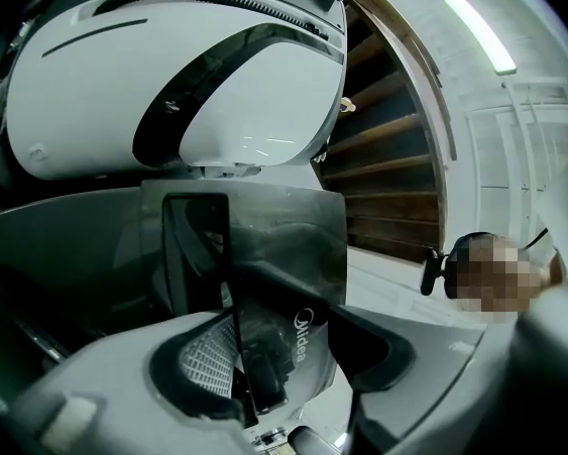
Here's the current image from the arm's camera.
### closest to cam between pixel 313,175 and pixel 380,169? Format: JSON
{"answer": "pixel 380,169"}

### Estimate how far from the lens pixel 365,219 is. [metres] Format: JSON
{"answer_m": 1.72}

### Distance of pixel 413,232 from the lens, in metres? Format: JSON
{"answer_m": 1.21}

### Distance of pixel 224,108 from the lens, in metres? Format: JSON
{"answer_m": 0.23}

